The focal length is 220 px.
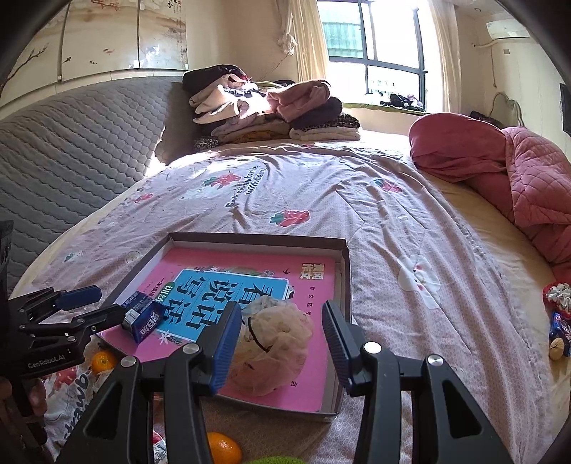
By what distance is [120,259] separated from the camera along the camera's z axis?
329 millimetres

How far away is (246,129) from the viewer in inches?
44.42

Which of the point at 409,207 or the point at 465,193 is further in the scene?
the point at 465,193

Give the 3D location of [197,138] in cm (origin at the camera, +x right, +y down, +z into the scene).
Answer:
(-54.8, -71.2, 120.1)

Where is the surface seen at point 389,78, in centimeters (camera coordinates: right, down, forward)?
(158.5, -254.4, 222.1)

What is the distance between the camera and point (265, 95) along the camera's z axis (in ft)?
4.119

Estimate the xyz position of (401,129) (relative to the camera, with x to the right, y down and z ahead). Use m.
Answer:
(1.475, -1.505, 2.149)

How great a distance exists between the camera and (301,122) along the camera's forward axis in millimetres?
1017

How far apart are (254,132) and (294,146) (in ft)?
1.537

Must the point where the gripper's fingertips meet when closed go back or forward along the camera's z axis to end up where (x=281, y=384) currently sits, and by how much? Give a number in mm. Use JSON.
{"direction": "forward", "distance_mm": 32}

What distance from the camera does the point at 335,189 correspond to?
48.7 centimetres

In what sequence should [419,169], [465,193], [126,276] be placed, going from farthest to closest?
[419,169] → [465,193] → [126,276]

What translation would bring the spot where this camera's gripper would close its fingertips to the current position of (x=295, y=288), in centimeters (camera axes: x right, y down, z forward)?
(1.4, 1.1, 13.8)

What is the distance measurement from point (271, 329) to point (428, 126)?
2.640 ft

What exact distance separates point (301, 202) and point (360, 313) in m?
0.289

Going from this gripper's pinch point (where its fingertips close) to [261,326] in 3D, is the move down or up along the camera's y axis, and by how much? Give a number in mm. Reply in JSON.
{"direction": "down", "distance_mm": 25}

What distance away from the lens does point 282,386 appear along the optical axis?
16.4cm

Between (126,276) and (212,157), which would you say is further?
(212,157)

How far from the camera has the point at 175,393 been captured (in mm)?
52

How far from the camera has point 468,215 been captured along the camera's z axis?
0.375 meters

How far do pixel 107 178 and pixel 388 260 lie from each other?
3.311 feet

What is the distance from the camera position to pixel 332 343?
0.310ft

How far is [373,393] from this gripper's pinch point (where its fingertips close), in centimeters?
8.0

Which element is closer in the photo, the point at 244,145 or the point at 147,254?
the point at 147,254

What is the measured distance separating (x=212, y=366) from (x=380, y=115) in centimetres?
293.9

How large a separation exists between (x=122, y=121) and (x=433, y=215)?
3.990 ft

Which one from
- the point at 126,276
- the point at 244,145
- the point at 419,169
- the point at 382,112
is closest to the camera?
the point at 126,276
